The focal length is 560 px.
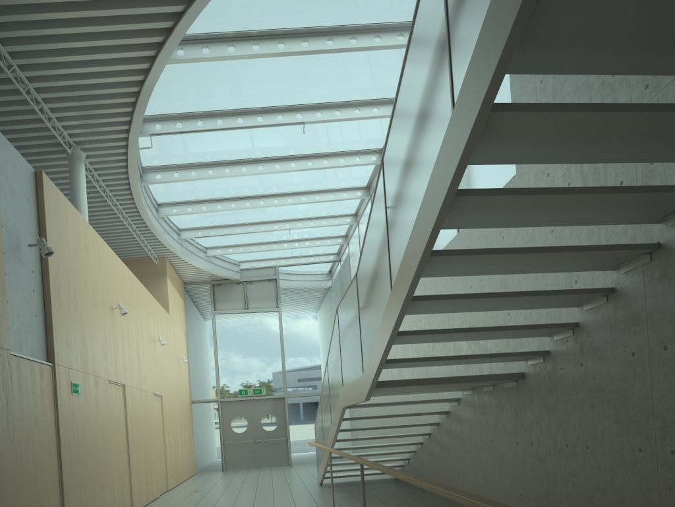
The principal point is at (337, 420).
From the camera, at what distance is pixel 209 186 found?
1099 cm

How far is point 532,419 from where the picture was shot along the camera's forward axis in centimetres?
533

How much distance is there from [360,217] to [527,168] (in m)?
8.77

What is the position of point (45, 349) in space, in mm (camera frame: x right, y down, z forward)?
(-3084, -758, 5921)

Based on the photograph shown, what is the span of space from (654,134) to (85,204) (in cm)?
735

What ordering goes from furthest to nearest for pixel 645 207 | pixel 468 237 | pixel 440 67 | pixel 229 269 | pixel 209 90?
pixel 229 269 → pixel 209 90 → pixel 468 237 → pixel 645 207 → pixel 440 67

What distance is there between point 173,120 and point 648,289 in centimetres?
738

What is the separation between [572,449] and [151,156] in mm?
8388

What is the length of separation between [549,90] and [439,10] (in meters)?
2.44

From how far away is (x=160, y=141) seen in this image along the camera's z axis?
895cm

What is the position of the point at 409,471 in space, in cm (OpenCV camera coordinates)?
(132, 92, 1022)

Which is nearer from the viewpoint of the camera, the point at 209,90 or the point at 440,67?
the point at 440,67

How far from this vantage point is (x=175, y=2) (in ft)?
17.7

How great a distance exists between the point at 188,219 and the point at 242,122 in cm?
438

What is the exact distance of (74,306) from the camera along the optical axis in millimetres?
6691

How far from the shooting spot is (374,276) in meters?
4.64

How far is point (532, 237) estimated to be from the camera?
5.09 metres

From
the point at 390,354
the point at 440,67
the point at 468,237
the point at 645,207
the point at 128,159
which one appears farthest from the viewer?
the point at 390,354

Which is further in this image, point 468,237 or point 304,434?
point 304,434

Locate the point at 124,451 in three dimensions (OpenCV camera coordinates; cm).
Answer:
(-330, 46, 870)

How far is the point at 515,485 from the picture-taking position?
5.80 meters

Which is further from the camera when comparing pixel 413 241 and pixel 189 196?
pixel 189 196

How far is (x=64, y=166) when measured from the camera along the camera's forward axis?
27.4ft
